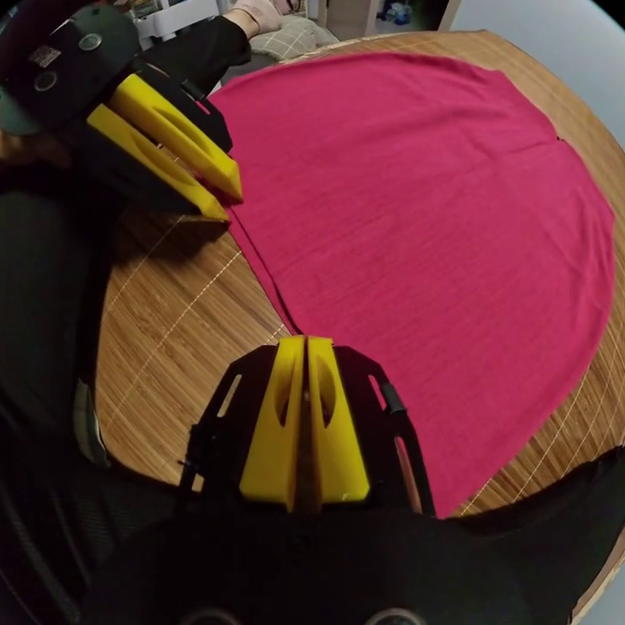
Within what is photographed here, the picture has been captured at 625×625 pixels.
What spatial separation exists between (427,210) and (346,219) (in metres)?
0.097

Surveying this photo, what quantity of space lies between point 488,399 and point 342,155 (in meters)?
0.329

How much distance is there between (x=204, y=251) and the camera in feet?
0.840

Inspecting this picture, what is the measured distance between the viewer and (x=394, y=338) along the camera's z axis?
241mm

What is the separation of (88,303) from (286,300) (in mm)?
257

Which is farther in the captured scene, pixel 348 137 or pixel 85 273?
pixel 348 137

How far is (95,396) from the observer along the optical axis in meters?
0.234

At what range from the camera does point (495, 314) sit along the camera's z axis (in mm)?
247

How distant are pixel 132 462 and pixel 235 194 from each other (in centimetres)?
34.2

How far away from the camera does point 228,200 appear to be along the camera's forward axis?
0.859 feet

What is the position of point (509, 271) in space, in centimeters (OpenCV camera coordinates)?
(24.5, -5.9, 25.7)

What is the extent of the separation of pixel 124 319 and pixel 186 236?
122 millimetres

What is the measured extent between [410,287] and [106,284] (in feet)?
1.186

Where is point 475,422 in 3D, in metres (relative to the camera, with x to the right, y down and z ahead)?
(0.185, 0.115, 0.228)

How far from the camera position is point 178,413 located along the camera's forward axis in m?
0.231

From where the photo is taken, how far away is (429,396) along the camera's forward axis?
0.763 ft

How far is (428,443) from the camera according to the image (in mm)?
225

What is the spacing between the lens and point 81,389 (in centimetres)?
22.3

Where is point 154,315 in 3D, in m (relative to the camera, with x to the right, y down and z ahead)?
(-0.176, -0.002, 0.246)
